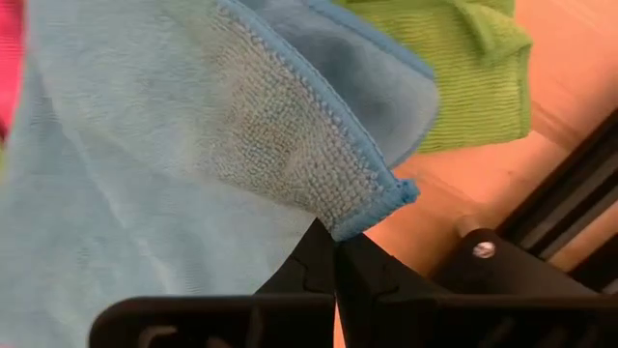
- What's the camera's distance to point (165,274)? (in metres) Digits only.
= 0.20
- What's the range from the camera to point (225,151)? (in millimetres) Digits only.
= 137
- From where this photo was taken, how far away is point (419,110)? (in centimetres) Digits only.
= 14
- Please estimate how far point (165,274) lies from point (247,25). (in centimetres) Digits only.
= 16
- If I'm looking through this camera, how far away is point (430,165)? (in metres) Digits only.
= 0.17
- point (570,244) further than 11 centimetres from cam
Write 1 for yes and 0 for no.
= 1
